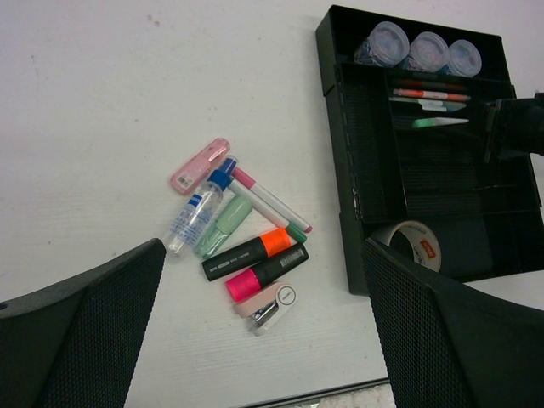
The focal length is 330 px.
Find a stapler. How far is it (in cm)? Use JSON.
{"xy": [265, 308], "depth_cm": 36.8}
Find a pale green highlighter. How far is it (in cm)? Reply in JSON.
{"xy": [239, 207], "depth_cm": 38.9}
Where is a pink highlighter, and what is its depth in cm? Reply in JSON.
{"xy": [193, 172], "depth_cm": 37.6}
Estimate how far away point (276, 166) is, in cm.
42.6
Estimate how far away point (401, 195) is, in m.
0.431
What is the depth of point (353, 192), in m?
0.399
